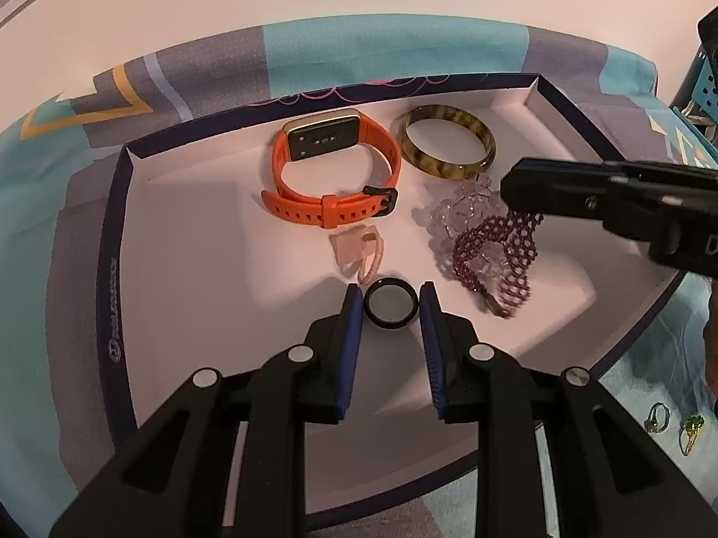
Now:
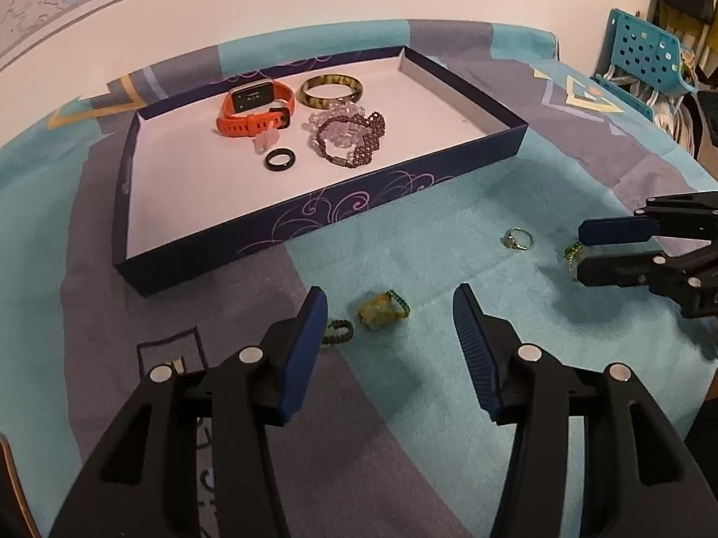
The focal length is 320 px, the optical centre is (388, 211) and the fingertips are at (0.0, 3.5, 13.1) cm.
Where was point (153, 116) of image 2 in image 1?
[154, 153]
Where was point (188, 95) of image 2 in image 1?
[211, 122]
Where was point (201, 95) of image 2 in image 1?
[236, 123]
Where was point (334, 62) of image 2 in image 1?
[450, 86]
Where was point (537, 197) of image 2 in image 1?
[679, 350]
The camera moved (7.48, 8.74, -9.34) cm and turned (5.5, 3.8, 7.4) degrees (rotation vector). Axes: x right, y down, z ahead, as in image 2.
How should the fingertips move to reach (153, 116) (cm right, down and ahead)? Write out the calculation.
Match in image 1: (154, 153)
Lens distortion: too large to triangulate
Estimated depth ≈ 22.9 cm
Right of the camera ≈ -21.9 cm
Down from the camera ≈ -8.9 cm
From the fingertips = (right, down, depth) - fingertips = (-21.9, -8.9, 22.9) - (0.0, 3.5, 13.1) = (-21.9, -12.4, 9.8) cm
Between the fingers? no
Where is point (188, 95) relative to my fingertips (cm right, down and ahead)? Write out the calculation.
Match in image 1: (211, 122)
Lens distortion: too large to triangulate
Estimated depth ≈ 24.2 cm
Right of the camera ≈ -18.7 cm
Down from the camera ≈ -10.8 cm
From the fingertips = (right, down, depth) - fingertips = (-18.7, -10.8, 24.2) - (0.0, 3.5, 13.1) = (-18.7, -14.3, 11.1) cm
Between the fingers? no
